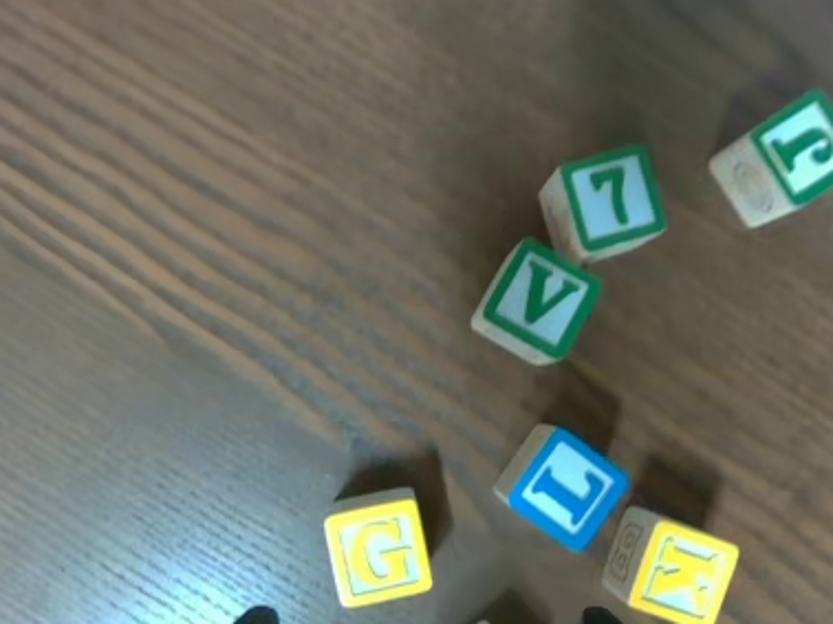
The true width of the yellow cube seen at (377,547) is 3 centimetres.
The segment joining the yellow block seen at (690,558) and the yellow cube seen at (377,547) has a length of 10 centimetres.
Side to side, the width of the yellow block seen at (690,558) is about 3 centimetres.
